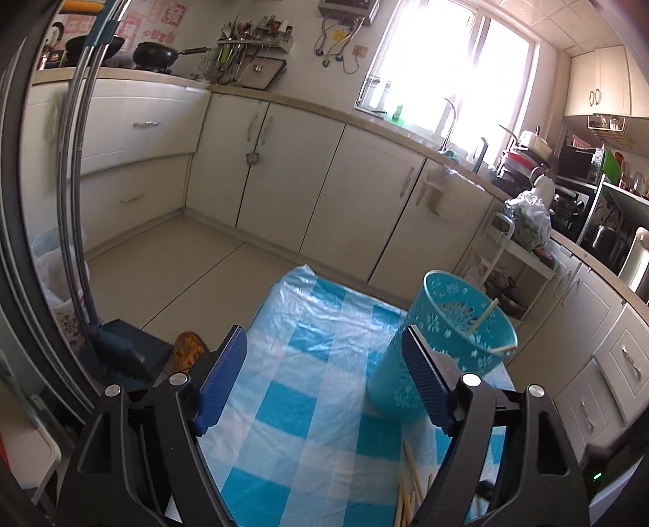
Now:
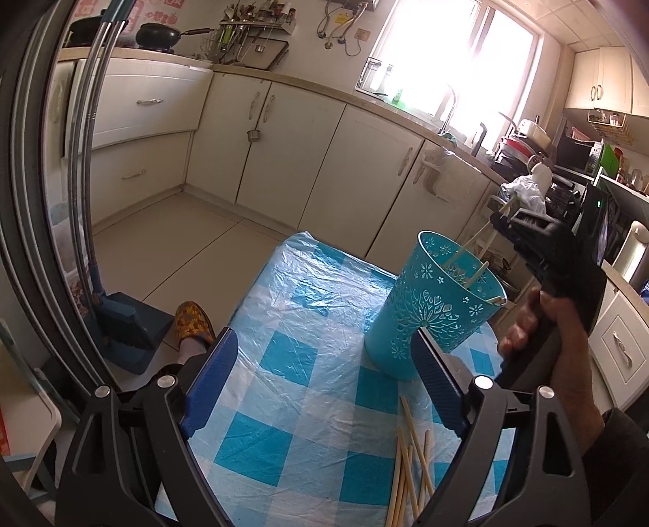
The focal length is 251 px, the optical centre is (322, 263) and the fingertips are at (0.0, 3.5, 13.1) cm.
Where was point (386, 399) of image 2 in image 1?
[389, 445]
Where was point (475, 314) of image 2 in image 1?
[483, 366]
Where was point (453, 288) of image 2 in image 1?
[461, 341]
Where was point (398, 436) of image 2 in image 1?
[400, 483]
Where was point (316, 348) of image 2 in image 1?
[316, 396]
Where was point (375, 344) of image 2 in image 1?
[378, 389]
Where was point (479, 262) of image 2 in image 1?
[487, 299]
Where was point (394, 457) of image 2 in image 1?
[395, 504]
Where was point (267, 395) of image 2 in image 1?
[263, 449]
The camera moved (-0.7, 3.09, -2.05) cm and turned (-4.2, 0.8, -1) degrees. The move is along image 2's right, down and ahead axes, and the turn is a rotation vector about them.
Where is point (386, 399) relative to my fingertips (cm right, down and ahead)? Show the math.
In image 1: (389, 445)
Lens distortion: too large to triangulate
Depth ≈ 25.4 cm
Right of the camera ≈ 7.5 cm
Down from the camera ≈ 15.8 cm
Offset = (right, down, depth) − fingertips = (7.5, 15.8, 25.4) − (0.0, 3.5, 13.1) = (7.5, 12.3, 12.3) cm
Between the fingers? no
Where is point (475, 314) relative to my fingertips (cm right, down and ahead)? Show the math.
In image 1: (483, 366)
Lens distortion: too large to triangulate
Depth ≈ 20.6 cm
Right of the camera ≈ 14.8 cm
Down from the camera ≈ 4.9 cm
Offset = (right, down, depth) − fingertips = (14.8, 4.9, 20.6) − (0.0, 3.5, 13.1) = (14.8, 1.4, 7.5) cm
Between the fingers? no
